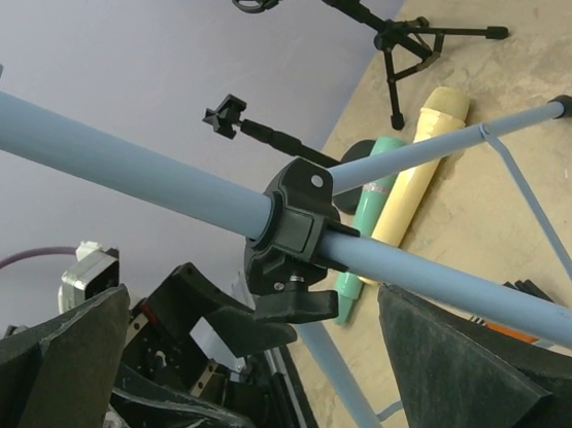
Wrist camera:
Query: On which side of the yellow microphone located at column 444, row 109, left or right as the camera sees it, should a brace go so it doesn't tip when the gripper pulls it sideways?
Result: left
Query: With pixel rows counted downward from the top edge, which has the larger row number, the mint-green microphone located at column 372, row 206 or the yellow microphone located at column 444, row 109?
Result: the mint-green microphone
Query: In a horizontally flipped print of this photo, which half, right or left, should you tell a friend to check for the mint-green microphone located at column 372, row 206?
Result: left
